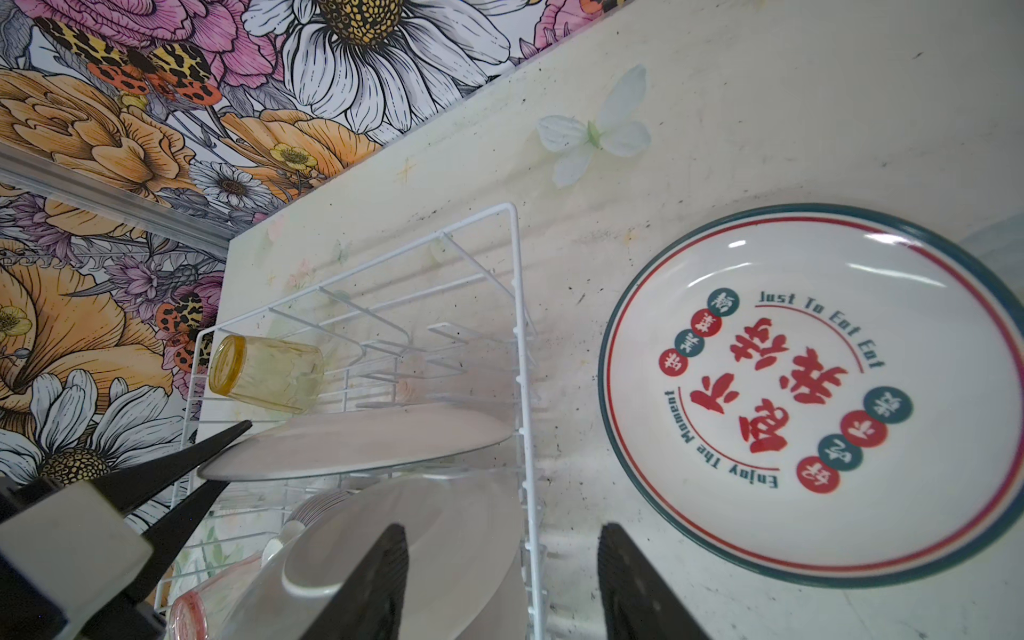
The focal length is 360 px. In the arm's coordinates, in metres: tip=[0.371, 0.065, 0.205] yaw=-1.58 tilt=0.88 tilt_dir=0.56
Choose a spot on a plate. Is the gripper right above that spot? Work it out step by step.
Plate: pixel (812, 372)
Spot straight below the gripper: (638, 478)
Offset right in the picture ≈ 0.099 m
Offset up in the picture ≈ 0.059 m
Picture right, in the arm's axes = (cos(yaw), sin(yaw)) = (cos(-1.58), sin(-1.58)) = (-0.009, -1.000)
Picture up, in the arm's axes = (-sin(yaw), cos(yaw)) = (1.000, -0.009)
Move = offset right · picture right + offset up · picture up = 0.099 · (-0.009, -1.000) + 0.059 · (1.000, -0.009) = (0.058, -0.100) m
Goal = tip + move = (0.371, 0.065) + (0.058, -0.100) = (0.429, -0.035) m
Length of the move = √(0.058² + (-0.100)²) = 0.116 m
Lined up (within 0.02 m)? 0.116 ≥ 0.02, so no
